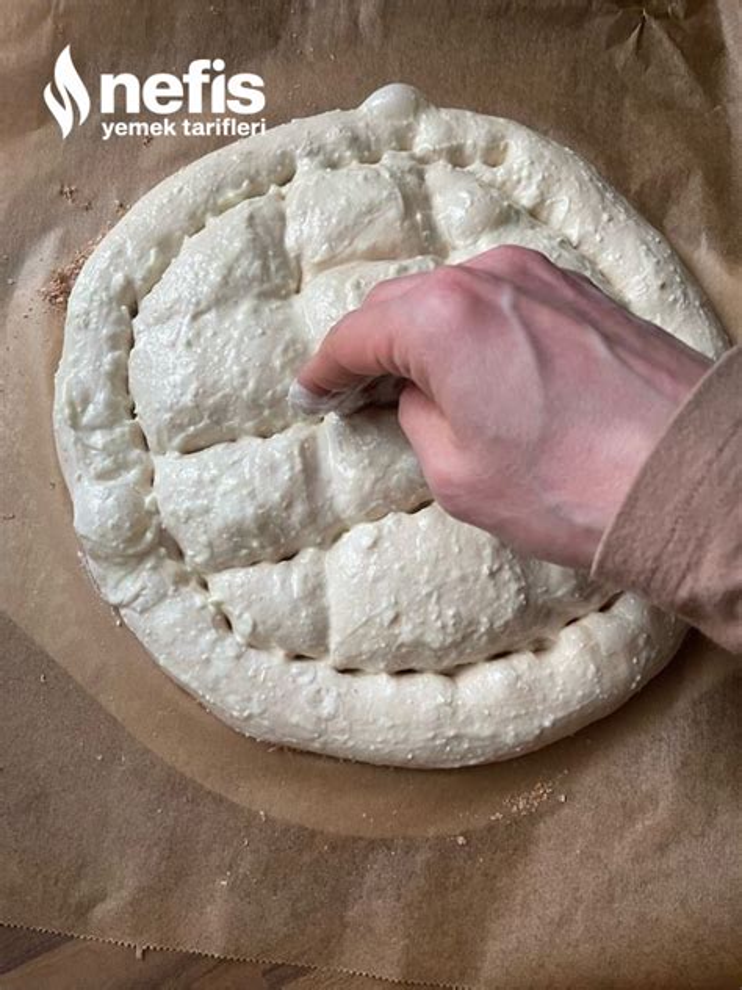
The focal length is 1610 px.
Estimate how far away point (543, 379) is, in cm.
48.0
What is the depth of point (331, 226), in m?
0.624
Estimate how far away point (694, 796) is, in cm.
63.7
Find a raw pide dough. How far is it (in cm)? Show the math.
Position in the image: (332, 495)
Edge pixels: (290, 124), (393, 763)
Size in the image = sqrt((393 - 290)^2 + (763 - 124)^2) = 647 px
True size: about 25.0 cm
Distance = focal length * true size / size in the image = 1610 * 25.0 / 647 = 62.2 cm
